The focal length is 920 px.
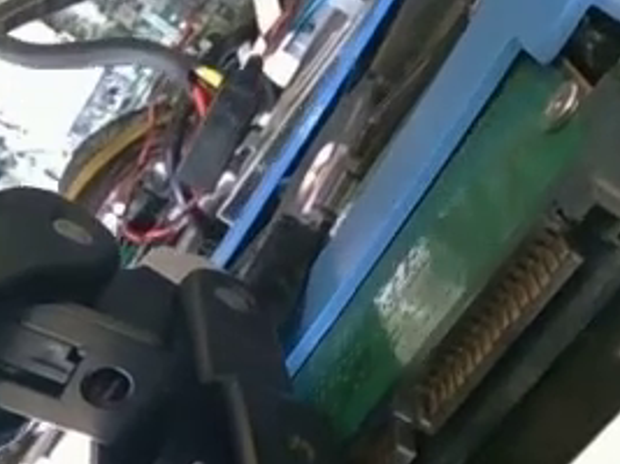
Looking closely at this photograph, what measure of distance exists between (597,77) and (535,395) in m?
0.035

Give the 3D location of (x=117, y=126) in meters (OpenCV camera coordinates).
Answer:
(-0.067, -0.036, 0.325)

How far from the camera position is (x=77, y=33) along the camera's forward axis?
370 mm

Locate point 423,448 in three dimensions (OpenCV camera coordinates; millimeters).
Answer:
(13, 26, 106)

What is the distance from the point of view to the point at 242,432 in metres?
0.089

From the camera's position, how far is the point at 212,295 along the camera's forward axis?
114 millimetres

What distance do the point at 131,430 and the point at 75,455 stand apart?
18.7 centimetres

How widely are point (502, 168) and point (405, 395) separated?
0.095 ft

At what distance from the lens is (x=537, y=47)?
4.25 inches

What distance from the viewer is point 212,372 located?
0.323 ft

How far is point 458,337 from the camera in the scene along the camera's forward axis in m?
0.105

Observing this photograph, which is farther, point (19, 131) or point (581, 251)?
point (19, 131)

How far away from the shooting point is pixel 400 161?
0.423 feet

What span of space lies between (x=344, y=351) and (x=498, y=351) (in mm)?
25

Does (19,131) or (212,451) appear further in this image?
(19,131)

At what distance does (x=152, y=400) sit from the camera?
11.0cm

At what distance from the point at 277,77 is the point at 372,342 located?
202mm

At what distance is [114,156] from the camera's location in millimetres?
325

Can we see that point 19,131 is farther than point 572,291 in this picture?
Yes

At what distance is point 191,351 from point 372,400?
23mm

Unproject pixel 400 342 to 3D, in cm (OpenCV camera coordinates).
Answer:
(1.1, 1.4, 11.2)
